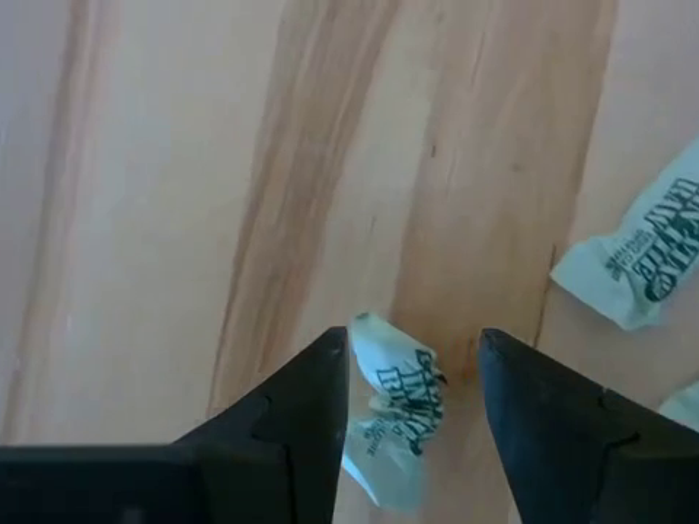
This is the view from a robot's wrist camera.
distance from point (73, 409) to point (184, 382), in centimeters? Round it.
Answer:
3 cm
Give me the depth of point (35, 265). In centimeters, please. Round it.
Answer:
13 cm
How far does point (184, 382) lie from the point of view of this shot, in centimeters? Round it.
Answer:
13 cm
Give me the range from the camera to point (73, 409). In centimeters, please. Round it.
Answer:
13 cm
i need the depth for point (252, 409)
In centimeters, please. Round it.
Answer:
7 cm
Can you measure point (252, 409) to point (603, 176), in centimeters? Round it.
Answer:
10 cm
